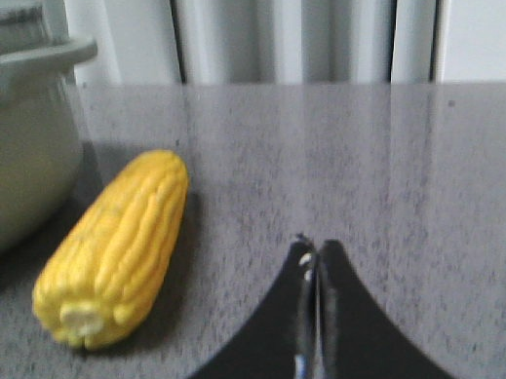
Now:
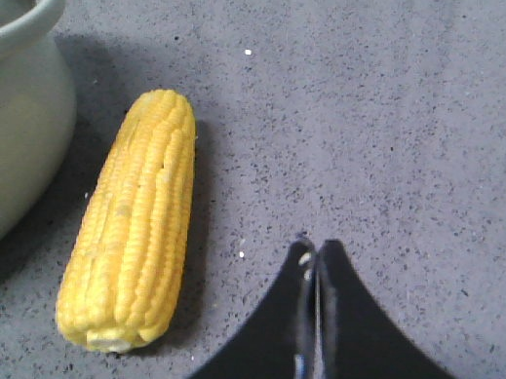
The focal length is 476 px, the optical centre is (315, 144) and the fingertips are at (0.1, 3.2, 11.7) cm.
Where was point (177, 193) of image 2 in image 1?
[167, 212]
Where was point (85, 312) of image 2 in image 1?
[66, 275]
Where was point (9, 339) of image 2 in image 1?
out of view
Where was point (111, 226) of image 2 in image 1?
[103, 220]
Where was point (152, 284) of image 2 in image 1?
[135, 265]
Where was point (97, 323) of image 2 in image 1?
[75, 289]
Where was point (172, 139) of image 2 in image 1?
[167, 177]
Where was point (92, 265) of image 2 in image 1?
[79, 245]
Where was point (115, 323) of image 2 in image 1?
[93, 294]
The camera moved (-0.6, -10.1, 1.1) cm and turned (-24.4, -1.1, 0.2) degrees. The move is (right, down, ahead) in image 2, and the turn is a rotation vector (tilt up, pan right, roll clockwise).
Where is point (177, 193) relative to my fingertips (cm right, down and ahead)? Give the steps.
Match in image 1: (167, 212)
Lens distortion: small
Without the rotation = (167, 212) rotated by (24.4, 1.1, -0.2) degrees = (173, 6)
Disparity in y = 6 - 193 = -187 px
Pixels from centre = 6 - 144 = -138 px
Depth = (focal length * move down - pixels from centre * move ahead) / disparity = (476 * (-10.1) - (-138) * 1.1) / (-187) = (-4807.6 - (-151.8)) / (-187) = -4655.8 / (-187) = 24.9 cm
Right of the camera = (x - centre x) * depth / focal length = (177 - 315) * 24.9 / 476 = -7.2 cm
Down from the camera = (y - centre y) * depth / focal length = (193 - 144) * 24.9 / 476 = 2.6 cm
From the fingertips = (right, down, depth) - fingertips = (-7.2, 2.6, 24.9) - (0.1, 3.2, 11.7) = (-7.3, -0.6, 13.2) cm
Would the fingertips close on that exact spot? no
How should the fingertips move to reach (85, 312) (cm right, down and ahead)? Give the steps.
Match in image 1: (66, 275)
Lens distortion: small
Without the rotation = (66, 275) rotated by (24.4, 1.1, -0.2) degrees = (83, 69)
Disparity in y = 69 - 312 = -243 px
Pixels from centre = 69 - 144 = -75 px
Depth = (focal length * move down - pixels from centre * move ahead) / disparity = (476 * (-10.1) - (-75) * 1.1) / (-243) = (-4807.6 - (-82.5)) / (-243) = -4725.1 / (-243) = 19.4 cm
Right of the camera = (x - centre x) * depth / focal length = (85 - 315) * 19.4 / 476 = -9.4 cm
Down from the camera = (y - centre y) * depth / focal length = (312 - 144) * 19.4 / 476 = 6.8 cm
From the fingertips = (right, down, depth) - fingertips = (-9.4, 6.8, 19.4) - (0.1, 3.2, 11.7) = (-9.5, 3.6, 7.7) cm
Would the fingertips close on that exact spot? no
